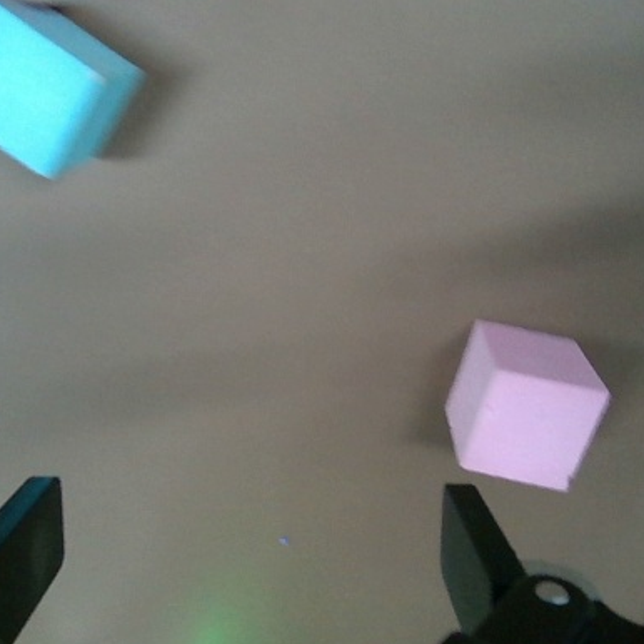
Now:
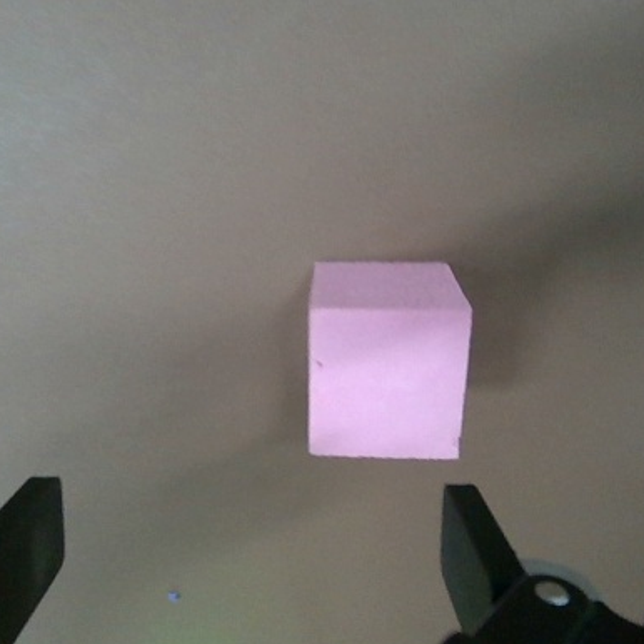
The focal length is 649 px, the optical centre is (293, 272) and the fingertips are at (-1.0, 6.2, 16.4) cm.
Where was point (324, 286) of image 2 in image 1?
[495, 347]
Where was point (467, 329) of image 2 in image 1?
[600, 405]
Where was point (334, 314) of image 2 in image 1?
[509, 376]
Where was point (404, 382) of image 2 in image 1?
[543, 431]
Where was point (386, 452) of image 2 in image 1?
[515, 477]
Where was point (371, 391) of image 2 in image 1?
[518, 432]
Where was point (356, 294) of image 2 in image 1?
[521, 361]
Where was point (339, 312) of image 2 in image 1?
[512, 375]
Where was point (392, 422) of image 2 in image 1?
[527, 457]
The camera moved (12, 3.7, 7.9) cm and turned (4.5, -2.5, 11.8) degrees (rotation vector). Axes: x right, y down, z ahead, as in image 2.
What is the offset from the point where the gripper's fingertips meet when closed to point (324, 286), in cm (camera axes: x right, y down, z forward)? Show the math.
Same point in image 1: (495, 347)
Lens distortion: small
Without the rotation = (495, 347) rotated by (-4.5, 2.5, -11.8) degrees = (545, 353)
Shift in x = 545 - 324 = 221 px
Pixels from centre = 545 - 293 = 252 px
Depth = (focal length · move right - pixels from centre · move ahead) / shift = (649 · 12 - 252 · 7.9) / 221 = (7788 - 1990.8) / 221 = 5797.2 / 221 = 26.2 cm
Right of the camera = (x - centre x) · depth / focal length = (324 - 293) · 26.2 / 649 = 1.3 cm
Down from the camera = (y - centre y) · depth / focal length = (286 - 272) · 26.2 / 649 = 0.6 cm
Offset = (right, down, depth) - fingertips = (1.3, 0.6, 26.2) - (-1.0, 6.2, 16.4) = (2.3, -5.6, 9.8) cm
If I closed now, would that point be between the fingertips? no
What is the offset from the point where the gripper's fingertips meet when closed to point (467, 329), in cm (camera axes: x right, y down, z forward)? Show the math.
Same point in image 1: (600, 405)
Lens distortion: small
Without the rotation = (600, 405) rotated by (-4.5, 2.5, -11.8) degrees = (668, 391)
Shift in x = 668 - 467 = 201 px
Pixels from centre = 668 - 293 = 375 px
Depth = (focal length · move right - pixels from centre · move ahead) / shift = (649 · 12 - 375 · 7.9) / 201 = (7788 - 2962.5) / 201 = 4825.5 / 201 = 24.0 cm
Right of the camera = (x - centre x) · depth / focal length = (467 - 293) · 24.0 / 649 = 6.4 cm
Down from the camera = (y - centre y) · depth / focal length = (329 - 272) · 24.0 / 649 = 2.1 cm
Offset = (right, down, depth) - fingertips = (6.4, 2.1, 24.0) - (-1.0, 6.2, 16.4) = (7.4, -4.1, 7.6) cm
If I closed now, would that point be between the fingertips? no
